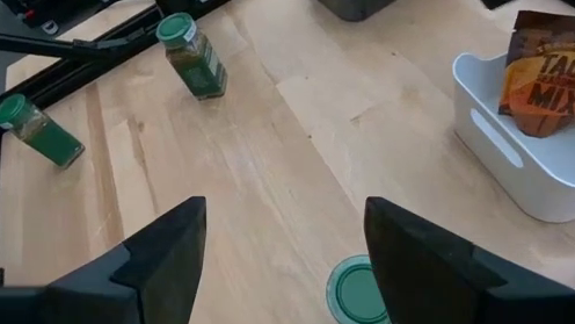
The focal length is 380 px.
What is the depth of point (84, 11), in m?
2.545
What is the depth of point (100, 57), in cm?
58.3
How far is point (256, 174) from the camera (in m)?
0.407
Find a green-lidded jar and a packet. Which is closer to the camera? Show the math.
Green-lidded jar: pixel (20, 116), depth ≈ 44.2 cm
Packet: pixel (561, 85), depth ≈ 27.3 cm
Compare the depths: 27.3 < 44.2
Answer: packet
